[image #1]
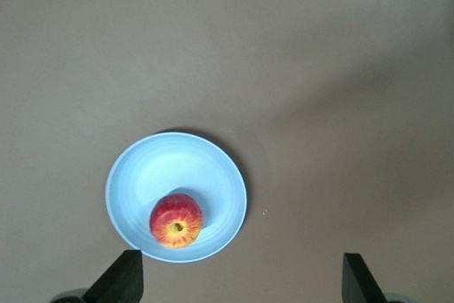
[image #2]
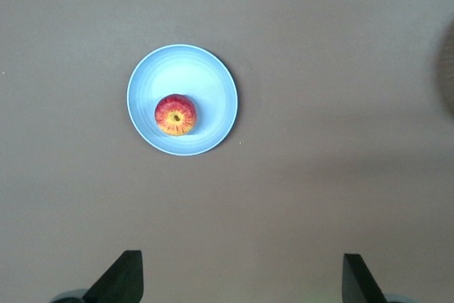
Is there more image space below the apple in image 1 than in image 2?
no

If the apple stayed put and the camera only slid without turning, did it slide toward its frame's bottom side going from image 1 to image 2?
yes

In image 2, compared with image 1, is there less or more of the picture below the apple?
more

